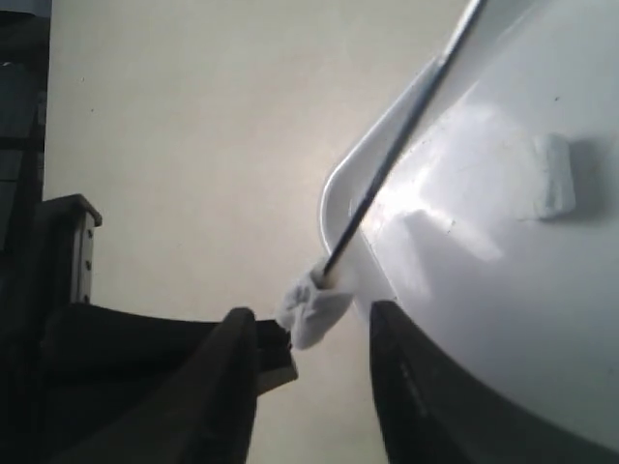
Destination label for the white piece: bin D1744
1. State the gripper-frame displacement from the fingertips to the metal skewer located at column 395, row 148.
Getting the fingertips onto the metal skewer located at column 395, row 148 requires moving 4.0 centimeters to the right, 2.5 centimeters up and 11.4 centimeters forward.
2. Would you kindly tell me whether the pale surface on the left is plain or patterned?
It looks mostly plain, with a few tiny dark specks.
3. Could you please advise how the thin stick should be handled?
Please hold it gently and move it slowly, so that the soft-looking white piece on its end doesn't slip off.
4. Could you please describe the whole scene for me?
A thin, dark stick slants down from the top of the view, with a small whitish piece at its lower end close to black gripper parts. To the right is a white dish or tray with another small white piece on it, and everything sits over a pale surface.
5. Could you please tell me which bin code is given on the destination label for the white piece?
The destination label gives bin D1744.
